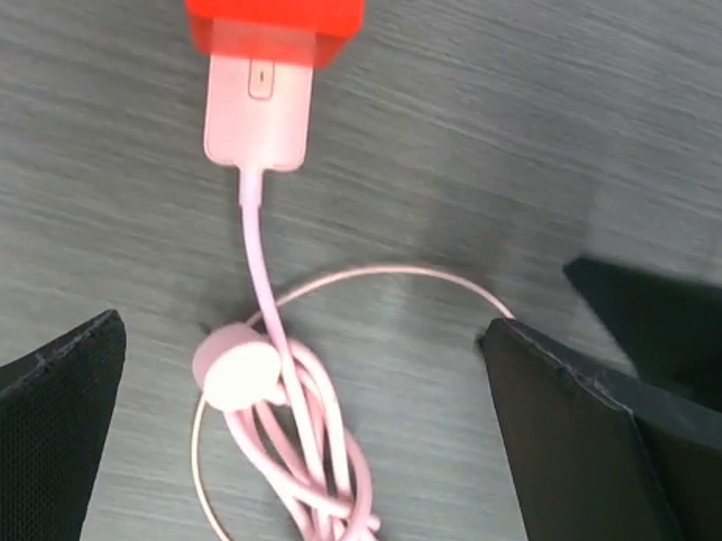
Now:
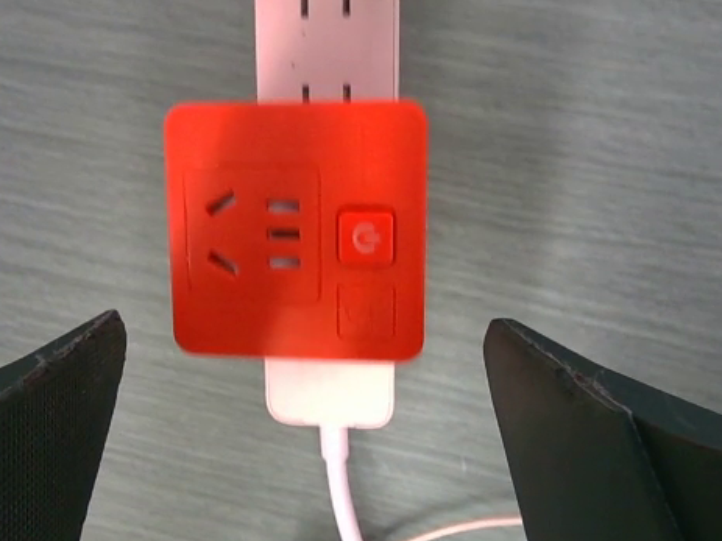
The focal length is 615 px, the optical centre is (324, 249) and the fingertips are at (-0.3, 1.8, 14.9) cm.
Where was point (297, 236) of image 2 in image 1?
out of view
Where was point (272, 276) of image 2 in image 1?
out of view
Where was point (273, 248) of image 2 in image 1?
out of view
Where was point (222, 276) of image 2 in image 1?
out of view
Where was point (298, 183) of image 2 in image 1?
out of view
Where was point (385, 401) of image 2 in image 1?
[299, 148]
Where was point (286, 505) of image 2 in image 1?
[197, 267]
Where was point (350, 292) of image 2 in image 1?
out of view
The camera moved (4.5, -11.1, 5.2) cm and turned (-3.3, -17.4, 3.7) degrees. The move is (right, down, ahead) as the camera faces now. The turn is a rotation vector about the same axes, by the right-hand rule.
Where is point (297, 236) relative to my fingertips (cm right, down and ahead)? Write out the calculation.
Match in image 1: out of view, so can't triangulate
Estimated depth ≈ 13.7 cm
Right of the camera = (x - centre x) * depth / focal length = (297 - 324) * 13.7 / 615 = -0.6 cm
Down from the camera = (y - centre y) * depth / focal length = (236 - 249) * 13.7 / 615 = -0.3 cm
From the fingertips = (right, down, depth) - fingertips = (-0.6, -0.3, 13.7) - (-0.3, 1.8, 14.9) = (-0.3, -2.1, -1.2) cm
Between the fingers? no
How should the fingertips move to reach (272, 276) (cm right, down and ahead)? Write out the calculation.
Match in image 1: out of view, so can't triangulate
Estimated depth ≈ 13.9 cm
Right of the camera = (x - centre x) * depth / focal length = (272 - 324) * 13.9 / 615 = -1.2 cm
Down from the camera = (y - centre y) * depth / focal length = (276 - 249) * 13.9 / 615 = 0.6 cm
From the fingertips = (right, down, depth) - fingertips = (-1.2, 0.6, 13.9) - (-0.3, 1.8, 14.9) = (-0.9, -1.2, -1.0) cm
Between the fingers? maybe
